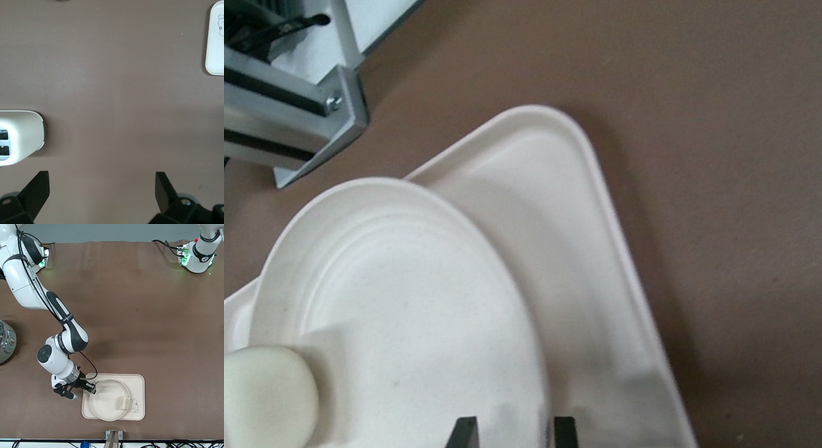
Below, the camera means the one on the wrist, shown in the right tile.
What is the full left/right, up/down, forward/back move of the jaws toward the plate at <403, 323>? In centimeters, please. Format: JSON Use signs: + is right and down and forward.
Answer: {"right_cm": -5.8, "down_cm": -3.1, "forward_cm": 6.1}
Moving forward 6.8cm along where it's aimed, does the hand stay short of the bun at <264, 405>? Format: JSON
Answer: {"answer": false}
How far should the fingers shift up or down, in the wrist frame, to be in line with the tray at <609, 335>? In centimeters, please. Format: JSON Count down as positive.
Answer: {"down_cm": -3.6}
